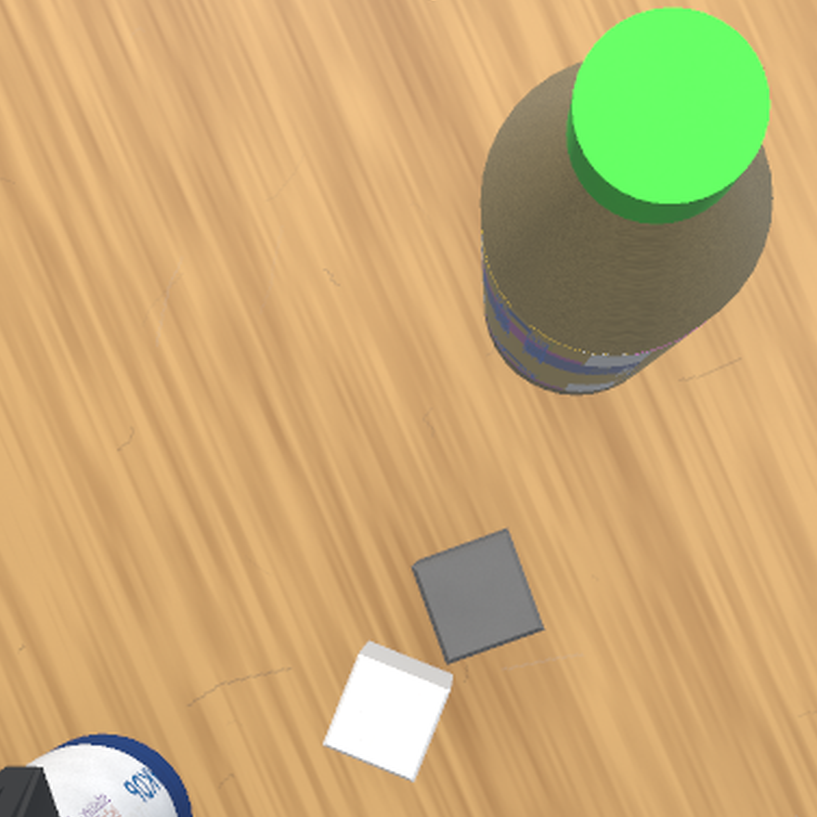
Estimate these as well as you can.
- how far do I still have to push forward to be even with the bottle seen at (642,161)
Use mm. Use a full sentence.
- The axial distance from the jaws to the bottle seen at (642,161) is 80 mm.
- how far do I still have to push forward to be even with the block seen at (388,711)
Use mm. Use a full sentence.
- The axial distance from the jaws to the block seen at (388,711) is 133 mm.
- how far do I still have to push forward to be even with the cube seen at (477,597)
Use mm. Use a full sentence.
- The axial distance from the jaws to the cube seen at (477,597) is 152 mm.
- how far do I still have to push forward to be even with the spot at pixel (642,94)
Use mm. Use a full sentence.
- The axial distance from the jaws to the spot at pixel (642,94) is 86 mm.
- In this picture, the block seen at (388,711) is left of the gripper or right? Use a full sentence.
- To reach the block seen at (388,711), the hand has to go left.
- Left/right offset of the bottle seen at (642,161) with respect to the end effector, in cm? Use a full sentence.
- To be in line with the bottle seen at (642,161), the fingertips should slide 2.7 cm to the right.
